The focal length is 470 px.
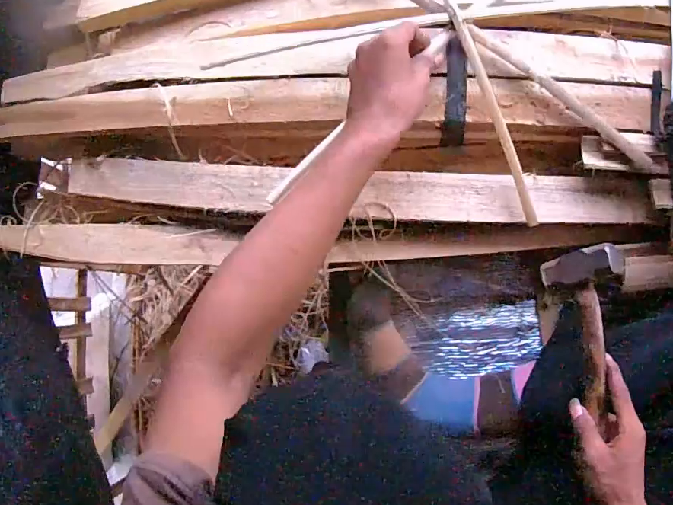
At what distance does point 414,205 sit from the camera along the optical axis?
466 millimetres

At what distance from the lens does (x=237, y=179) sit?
1.665 feet

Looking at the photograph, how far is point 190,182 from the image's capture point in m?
0.52

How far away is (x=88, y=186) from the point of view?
54.8cm

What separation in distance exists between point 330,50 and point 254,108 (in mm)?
100

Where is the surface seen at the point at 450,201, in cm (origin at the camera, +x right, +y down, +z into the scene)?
(11.5, -5.2, 46.1)

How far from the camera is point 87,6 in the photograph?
496 mm

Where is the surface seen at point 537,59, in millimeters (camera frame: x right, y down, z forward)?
(199, -195, 412)

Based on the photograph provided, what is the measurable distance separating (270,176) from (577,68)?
0.35 m

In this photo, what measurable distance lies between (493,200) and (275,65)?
0.27 m

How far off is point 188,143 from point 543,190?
0.40 metres

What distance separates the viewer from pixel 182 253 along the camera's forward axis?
0.54 m

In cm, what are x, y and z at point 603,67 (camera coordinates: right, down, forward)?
(27.2, -19.1, 39.8)

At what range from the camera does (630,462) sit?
332mm

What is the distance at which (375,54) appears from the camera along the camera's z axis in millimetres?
367

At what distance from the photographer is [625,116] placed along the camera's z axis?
15.77 inches
